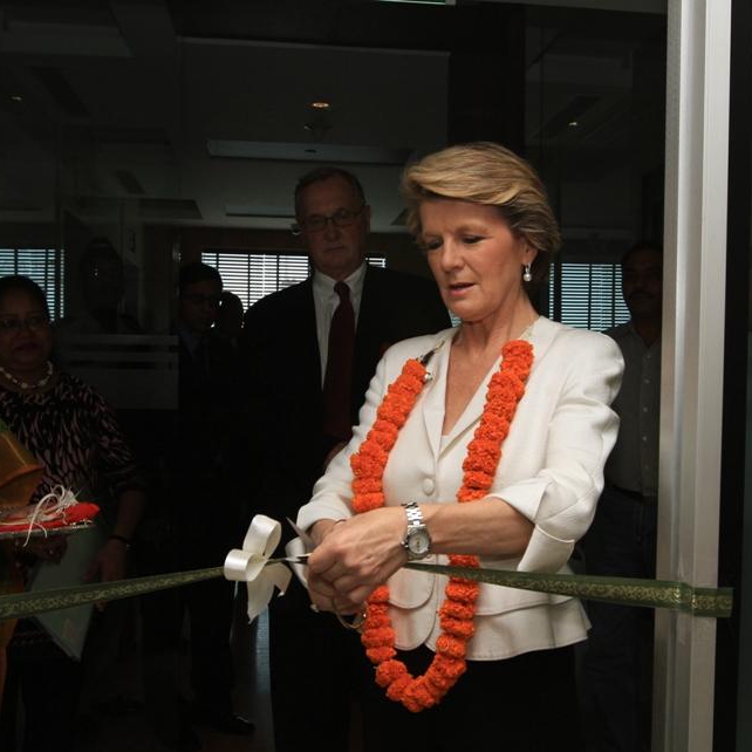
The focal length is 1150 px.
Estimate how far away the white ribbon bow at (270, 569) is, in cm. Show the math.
Endpoints: (231, 581), (297, 535)
Actual span ≈ 12.7 cm
Apparent span = √((297 − 231)² + (581 − 535)²) = 80 px
Depth = focal length × actual span ÷ apparent span = 1150 × 12.7 ÷ 80 = 182.6 cm
